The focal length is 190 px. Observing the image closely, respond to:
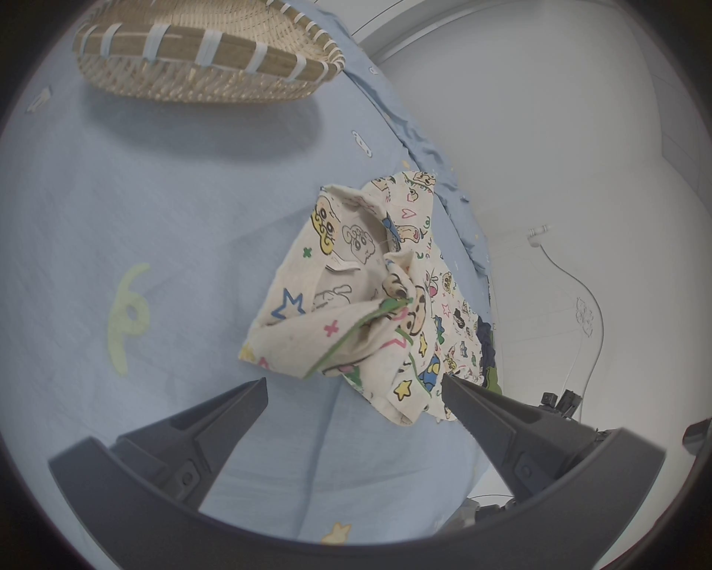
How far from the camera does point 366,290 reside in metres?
0.174

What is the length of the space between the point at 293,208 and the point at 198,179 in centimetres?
7.3

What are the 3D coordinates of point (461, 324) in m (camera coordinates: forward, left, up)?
(0.389, -0.234, -0.087)

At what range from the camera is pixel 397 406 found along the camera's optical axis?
16.8 centimetres

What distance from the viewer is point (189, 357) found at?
2.94 inches

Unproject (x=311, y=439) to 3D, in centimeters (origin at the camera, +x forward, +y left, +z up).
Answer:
(10.9, 3.0, -10.7)

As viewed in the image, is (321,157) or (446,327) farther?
(446,327)

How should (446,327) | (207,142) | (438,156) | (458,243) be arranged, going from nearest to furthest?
1. (207,142)
2. (446,327)
3. (438,156)
4. (458,243)

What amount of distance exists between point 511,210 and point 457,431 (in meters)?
1.784

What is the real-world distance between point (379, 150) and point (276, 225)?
0.308 m

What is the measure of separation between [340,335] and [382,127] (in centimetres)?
50.9

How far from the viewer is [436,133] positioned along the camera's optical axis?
1.161 metres

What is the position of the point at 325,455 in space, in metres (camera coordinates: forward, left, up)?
(0.112, 0.022, -0.125)

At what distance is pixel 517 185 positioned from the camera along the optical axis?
1271 mm

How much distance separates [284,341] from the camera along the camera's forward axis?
0.088m

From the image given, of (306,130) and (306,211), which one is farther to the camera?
(306,130)

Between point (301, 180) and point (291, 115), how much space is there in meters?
0.100

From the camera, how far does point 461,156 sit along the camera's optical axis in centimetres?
125.3

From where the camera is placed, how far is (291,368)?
0.086 m

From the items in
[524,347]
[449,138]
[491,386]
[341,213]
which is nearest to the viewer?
[341,213]

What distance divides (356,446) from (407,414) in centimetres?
6.2

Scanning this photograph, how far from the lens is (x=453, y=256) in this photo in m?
0.527

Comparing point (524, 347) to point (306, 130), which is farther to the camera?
point (524, 347)
